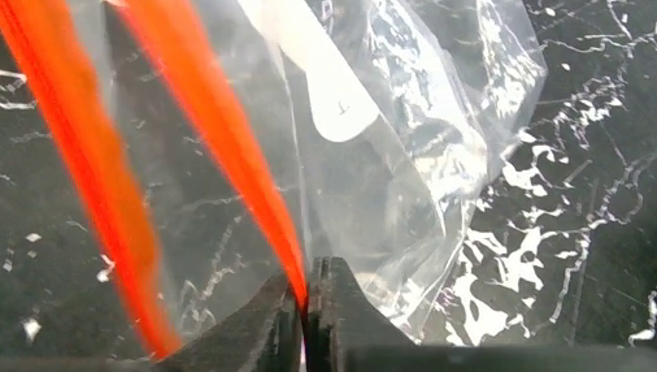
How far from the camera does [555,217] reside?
27.8cm

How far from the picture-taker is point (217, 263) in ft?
0.54

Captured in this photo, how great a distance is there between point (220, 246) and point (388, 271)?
0.169 ft

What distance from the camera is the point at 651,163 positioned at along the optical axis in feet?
1.05

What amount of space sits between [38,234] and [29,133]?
4.6 cm

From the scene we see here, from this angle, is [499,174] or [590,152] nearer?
[499,174]

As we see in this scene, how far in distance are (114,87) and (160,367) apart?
0.13 metres

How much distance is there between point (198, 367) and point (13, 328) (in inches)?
5.78

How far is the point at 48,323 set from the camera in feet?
0.64

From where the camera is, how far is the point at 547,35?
1.165ft

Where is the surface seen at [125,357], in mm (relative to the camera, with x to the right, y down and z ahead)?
(-71, 59, 194)

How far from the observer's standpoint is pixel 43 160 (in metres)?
0.22

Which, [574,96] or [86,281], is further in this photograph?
[574,96]

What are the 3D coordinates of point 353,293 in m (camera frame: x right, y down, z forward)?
(0.005, 0.022, 0.114)

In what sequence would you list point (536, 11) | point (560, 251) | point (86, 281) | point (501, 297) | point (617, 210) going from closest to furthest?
point (86, 281), point (501, 297), point (560, 251), point (617, 210), point (536, 11)

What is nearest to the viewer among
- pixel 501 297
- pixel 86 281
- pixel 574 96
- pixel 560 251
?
pixel 86 281

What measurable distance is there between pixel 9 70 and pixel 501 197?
23.0cm

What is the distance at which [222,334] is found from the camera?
0.09m

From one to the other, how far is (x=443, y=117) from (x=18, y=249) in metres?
0.16

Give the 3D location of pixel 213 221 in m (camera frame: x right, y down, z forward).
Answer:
(-0.034, 0.011, 0.168)

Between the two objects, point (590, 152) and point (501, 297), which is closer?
point (501, 297)

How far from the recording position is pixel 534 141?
303mm

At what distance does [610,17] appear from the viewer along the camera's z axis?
0.39 meters
